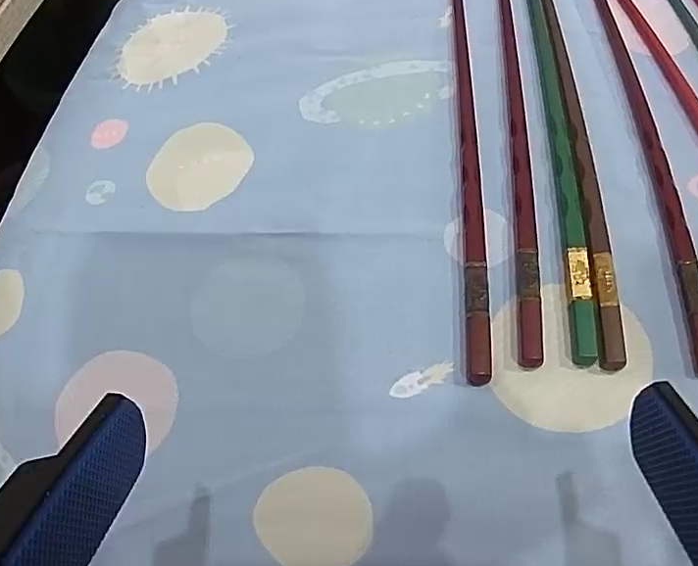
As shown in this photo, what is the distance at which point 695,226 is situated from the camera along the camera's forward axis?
192 millimetres

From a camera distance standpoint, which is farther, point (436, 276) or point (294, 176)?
point (294, 176)

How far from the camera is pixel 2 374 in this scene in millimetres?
213

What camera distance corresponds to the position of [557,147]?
217 mm

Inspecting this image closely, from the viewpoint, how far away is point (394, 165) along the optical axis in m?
0.23

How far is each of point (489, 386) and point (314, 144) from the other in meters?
0.12

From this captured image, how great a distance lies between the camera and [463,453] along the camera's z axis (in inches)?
6.81

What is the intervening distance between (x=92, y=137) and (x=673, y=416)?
27.0cm

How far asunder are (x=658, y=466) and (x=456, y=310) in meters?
0.10

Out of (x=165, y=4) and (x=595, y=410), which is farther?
(x=165, y=4)

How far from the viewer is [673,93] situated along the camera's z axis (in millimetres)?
222

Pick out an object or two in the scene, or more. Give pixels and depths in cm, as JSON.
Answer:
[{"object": "chopsticks", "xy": [584, 161], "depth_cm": 21.1}, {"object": "table", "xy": [206, 267], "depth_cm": 22.1}]

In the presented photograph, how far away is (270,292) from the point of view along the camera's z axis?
0.21 meters

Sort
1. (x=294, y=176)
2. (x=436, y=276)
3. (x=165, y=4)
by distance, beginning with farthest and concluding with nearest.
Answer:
(x=165, y=4) > (x=294, y=176) > (x=436, y=276)

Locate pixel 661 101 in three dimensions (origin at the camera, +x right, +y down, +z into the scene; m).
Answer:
(0.132, -0.074, 0.221)

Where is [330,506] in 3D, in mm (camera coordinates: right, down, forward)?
(-6, 67, 172)

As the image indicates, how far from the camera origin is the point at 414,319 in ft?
0.65

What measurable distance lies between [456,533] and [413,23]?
0.735 ft
